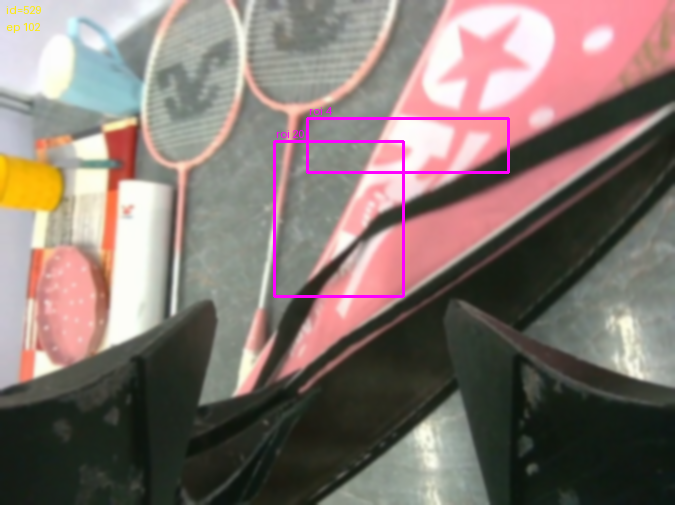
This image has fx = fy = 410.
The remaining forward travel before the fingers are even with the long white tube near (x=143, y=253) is 253 millimeters.
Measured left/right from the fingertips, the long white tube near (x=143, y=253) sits 236 millimeters left.
